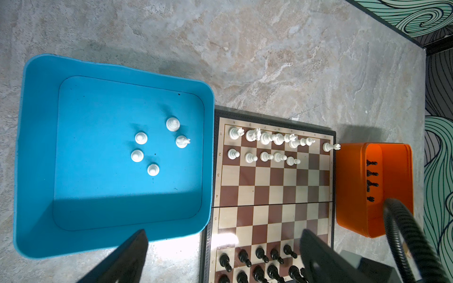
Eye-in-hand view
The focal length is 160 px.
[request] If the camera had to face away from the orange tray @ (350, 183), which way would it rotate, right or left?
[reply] left
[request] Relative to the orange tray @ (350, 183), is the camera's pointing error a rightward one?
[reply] no
